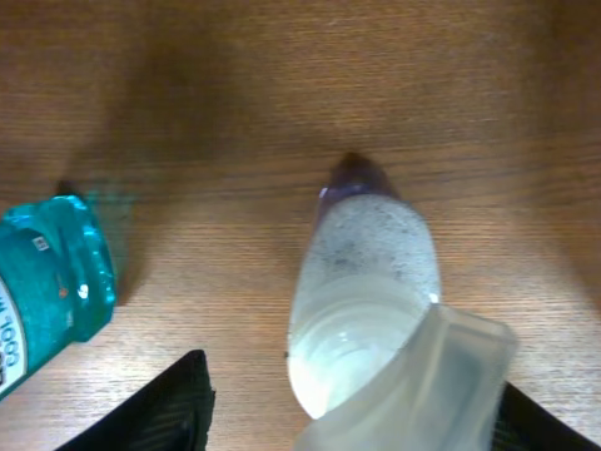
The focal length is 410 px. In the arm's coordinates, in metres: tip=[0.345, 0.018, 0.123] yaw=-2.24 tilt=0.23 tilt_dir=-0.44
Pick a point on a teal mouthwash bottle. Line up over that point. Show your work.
Teal mouthwash bottle: at (21, 274)
Spot straight below the gripper: (332, 319)
Error right in the picture ≈ -0.132 m
Error up in the picture ≈ -0.005 m (measured in the arm's xy plane; from this camera angle, the point appears above the landing spot)
Picture right, in the arm's axes = (cos(yaw), sin(yaw)) = (cos(-2.24), sin(-2.24)) = (-0.620, -0.784)
Picture up, in the arm's axes = (-sin(yaw), cos(yaw)) = (0.784, -0.620)
Move = error right × picture right + error up × picture up = -0.132 × (-0.620, -0.784) + (-0.005) × (0.784, -0.620) = (0.078, 0.107) m
Goal = tip + move = (0.345, 0.018) + (0.078, 0.107) = (0.423, 0.125) m
Length of the move = √(0.078² + 0.107²) = 0.132 m
Lined up to begin with (within 0.02 m)? 0.132 ≥ 0.02, so no
